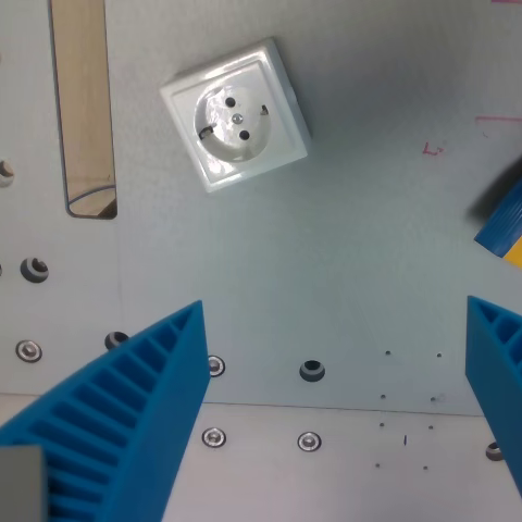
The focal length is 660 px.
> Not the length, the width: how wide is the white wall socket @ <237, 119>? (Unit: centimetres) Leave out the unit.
5.9
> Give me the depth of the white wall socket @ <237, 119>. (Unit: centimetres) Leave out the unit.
32.4
